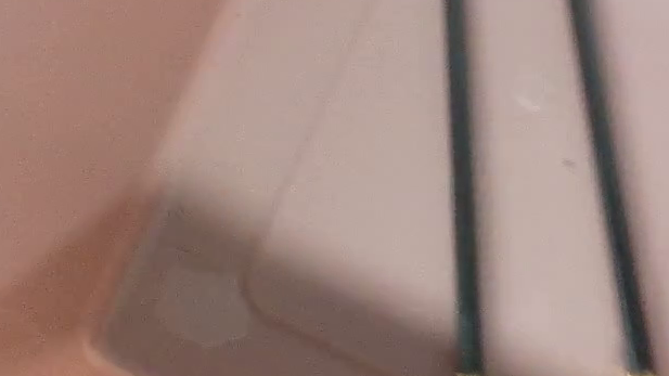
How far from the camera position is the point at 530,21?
0.860ft

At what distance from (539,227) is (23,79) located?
0.436ft

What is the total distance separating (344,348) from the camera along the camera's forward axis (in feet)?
0.866

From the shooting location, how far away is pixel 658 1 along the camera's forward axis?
0.258 meters

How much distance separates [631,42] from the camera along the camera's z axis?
0.258 meters

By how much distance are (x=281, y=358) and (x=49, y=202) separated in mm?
74

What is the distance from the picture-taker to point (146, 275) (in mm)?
271

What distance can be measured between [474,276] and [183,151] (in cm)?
8.6

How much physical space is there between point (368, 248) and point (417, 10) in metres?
0.066

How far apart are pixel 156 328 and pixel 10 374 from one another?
0.043 m

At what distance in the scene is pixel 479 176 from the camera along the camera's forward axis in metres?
0.262

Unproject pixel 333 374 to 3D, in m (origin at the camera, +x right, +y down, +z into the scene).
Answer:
(0.000, 0.050, 0.264)

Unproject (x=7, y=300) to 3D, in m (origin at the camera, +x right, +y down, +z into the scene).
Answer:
(-0.075, 0.026, 0.234)

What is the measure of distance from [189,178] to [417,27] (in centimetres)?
7.5

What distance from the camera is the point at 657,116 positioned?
0.257 m

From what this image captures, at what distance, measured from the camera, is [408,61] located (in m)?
0.266

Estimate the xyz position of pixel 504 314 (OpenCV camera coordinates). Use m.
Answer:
(0.046, 0.034, 0.259)

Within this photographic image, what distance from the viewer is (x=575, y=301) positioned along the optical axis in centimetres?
25.7
